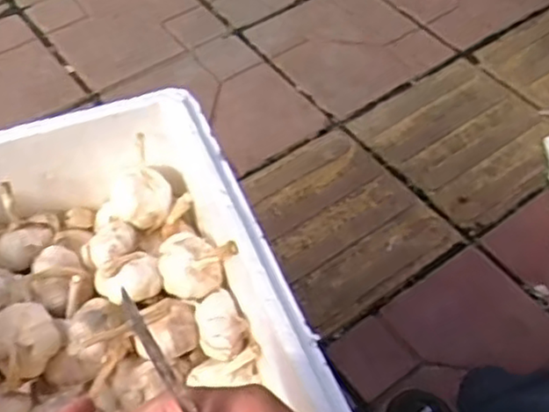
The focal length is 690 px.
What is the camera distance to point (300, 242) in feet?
3.409

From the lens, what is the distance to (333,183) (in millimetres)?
1112

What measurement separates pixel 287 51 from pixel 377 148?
0.295m

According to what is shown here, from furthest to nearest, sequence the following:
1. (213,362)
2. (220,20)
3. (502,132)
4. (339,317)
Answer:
(220,20)
(502,132)
(339,317)
(213,362)

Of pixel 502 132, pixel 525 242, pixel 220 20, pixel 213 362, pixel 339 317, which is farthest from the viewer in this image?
pixel 220 20

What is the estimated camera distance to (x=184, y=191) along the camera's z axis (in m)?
0.685

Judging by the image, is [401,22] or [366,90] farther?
[401,22]

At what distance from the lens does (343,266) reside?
3.345ft

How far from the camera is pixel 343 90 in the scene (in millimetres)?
1260

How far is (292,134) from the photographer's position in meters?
1.174

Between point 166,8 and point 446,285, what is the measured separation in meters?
0.783

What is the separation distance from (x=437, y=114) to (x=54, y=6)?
783mm

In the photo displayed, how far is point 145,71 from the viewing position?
49.87 inches

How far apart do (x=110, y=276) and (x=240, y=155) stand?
23.10 inches

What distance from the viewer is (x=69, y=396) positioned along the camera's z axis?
1.935ft

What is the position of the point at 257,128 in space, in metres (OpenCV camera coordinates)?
(-0.029, -0.132, 1.176)

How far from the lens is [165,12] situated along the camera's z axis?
136.9 cm

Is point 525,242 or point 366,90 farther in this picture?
point 366,90

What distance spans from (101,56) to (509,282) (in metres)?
0.817

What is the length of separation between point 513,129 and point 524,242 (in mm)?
240

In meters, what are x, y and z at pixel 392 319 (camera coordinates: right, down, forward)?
(0.164, 0.158, 0.969)

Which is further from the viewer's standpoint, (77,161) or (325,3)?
(325,3)

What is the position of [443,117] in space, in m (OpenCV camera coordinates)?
(0.298, -0.157, 1.223)
